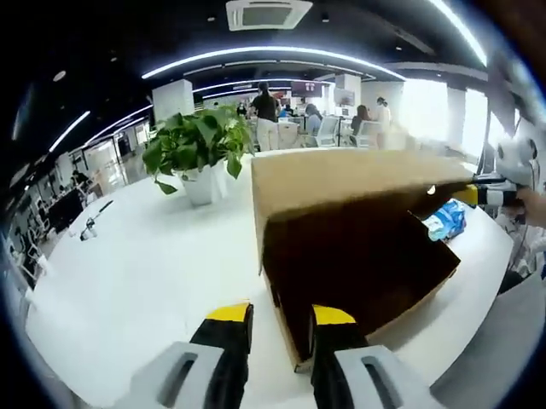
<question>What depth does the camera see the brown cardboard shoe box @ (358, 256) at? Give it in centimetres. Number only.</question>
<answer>31.7</answer>
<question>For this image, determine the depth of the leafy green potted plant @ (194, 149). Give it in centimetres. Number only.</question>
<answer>37.1</answer>
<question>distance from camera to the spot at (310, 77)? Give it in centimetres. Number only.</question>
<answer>470.1</answer>
